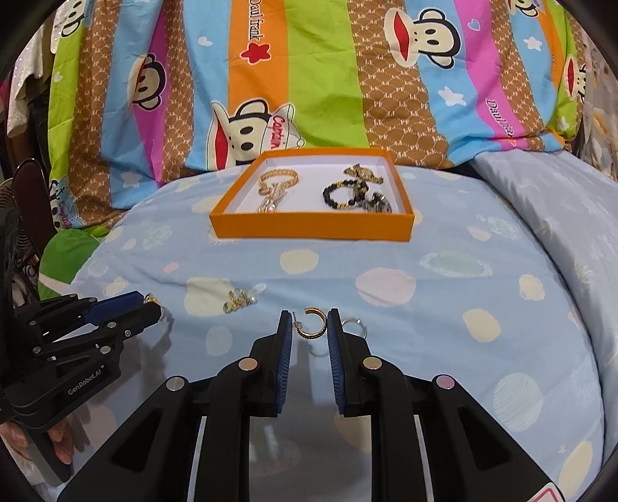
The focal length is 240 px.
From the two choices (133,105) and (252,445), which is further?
(133,105)

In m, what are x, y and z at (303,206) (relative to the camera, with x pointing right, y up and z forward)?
(-0.008, 0.066, 0.286)

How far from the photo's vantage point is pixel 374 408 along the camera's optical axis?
0.211 ft

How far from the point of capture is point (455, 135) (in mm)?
327

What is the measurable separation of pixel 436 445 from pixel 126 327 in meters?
0.18

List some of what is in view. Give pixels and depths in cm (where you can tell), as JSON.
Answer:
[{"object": "gold bracelet", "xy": [278, 180]}, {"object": "striped monkey-print blanket", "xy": [328, 77], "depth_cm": 37.9}, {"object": "dark bead bracelet", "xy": [344, 195]}, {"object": "gold hoop earring", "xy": [311, 326]}, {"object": "orange box", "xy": [309, 228], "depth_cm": 22.6}, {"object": "silver ring", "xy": [353, 325]}]

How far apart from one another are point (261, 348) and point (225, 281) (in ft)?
0.41

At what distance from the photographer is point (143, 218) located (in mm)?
325

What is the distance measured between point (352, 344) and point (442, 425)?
0.165ft

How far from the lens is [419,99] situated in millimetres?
365

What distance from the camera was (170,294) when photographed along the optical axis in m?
0.20

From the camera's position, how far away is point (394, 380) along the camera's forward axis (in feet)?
0.22

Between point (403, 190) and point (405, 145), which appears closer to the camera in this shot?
point (403, 190)

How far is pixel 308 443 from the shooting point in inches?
4.18

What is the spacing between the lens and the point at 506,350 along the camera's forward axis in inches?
4.82

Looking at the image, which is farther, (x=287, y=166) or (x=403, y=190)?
(x=287, y=166)

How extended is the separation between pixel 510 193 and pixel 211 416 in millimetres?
394

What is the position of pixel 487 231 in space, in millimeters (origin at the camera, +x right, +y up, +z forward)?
(203, 32, 218)
